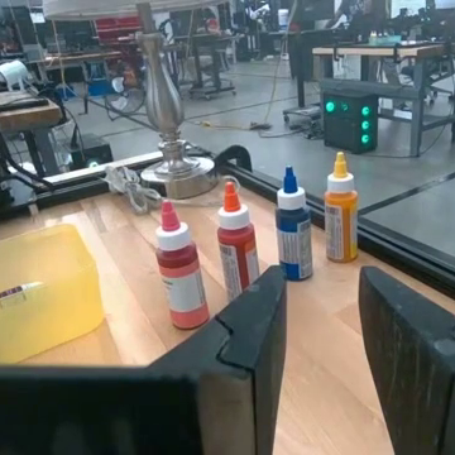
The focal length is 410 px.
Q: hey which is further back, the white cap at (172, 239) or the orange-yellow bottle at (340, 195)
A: the orange-yellow bottle
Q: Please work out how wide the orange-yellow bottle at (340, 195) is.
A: ~3.4 cm
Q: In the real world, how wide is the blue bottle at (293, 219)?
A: ~3.3 cm
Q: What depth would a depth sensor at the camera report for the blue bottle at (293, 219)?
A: ~40.0 cm
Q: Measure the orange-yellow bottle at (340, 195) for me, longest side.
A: ~12.2 cm
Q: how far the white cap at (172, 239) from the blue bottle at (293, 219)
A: ~12.3 cm
